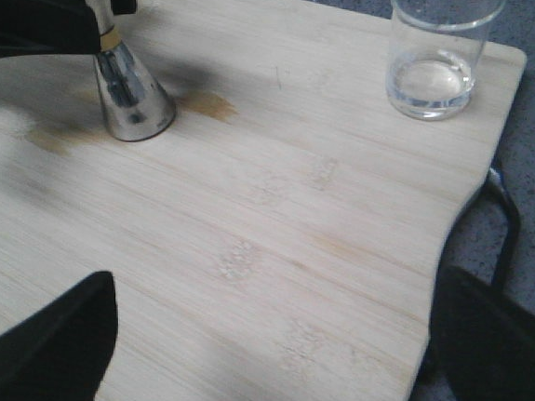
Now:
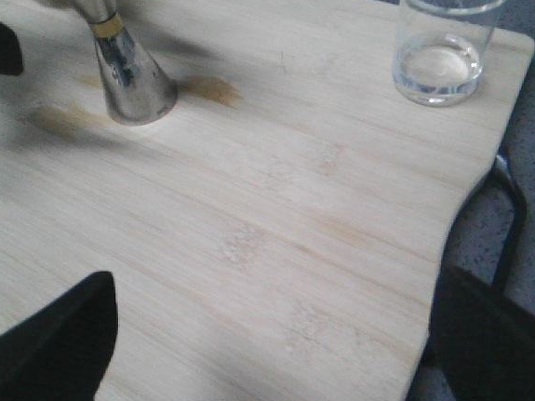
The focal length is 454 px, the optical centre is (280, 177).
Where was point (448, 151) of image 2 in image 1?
[441, 165]
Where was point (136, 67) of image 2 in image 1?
[133, 82]
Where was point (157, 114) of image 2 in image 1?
[154, 130]
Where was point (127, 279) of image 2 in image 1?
[122, 298]
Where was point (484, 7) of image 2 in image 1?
[474, 23]
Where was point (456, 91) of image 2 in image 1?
[448, 105]
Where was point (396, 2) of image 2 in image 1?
[389, 17]
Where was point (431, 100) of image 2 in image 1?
[424, 114]
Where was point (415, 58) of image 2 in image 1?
[408, 72]
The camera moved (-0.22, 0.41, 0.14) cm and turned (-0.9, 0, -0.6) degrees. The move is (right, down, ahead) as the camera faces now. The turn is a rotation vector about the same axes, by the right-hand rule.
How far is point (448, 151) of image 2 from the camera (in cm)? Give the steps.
Same point in image 1: (441, 165)
Lens distortion: small
Without the rotation = (441, 165) rotated by (0.9, 0, 0.6) degrees = (441, 160)
Disparity in y = 160 − 151 = 9 px, too small to triangulate
Depth by eye ≈ 22.0 cm
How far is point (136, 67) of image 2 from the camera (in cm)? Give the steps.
Same point in image 1: (133, 82)
Lens distortion: small
Without the rotation = (133, 82) rotated by (0.9, 0, 0.6) degrees = (134, 73)
Disparity in y = 73 − 67 = 6 px, too small to triangulate
Depth by eye ≈ 23.0 cm
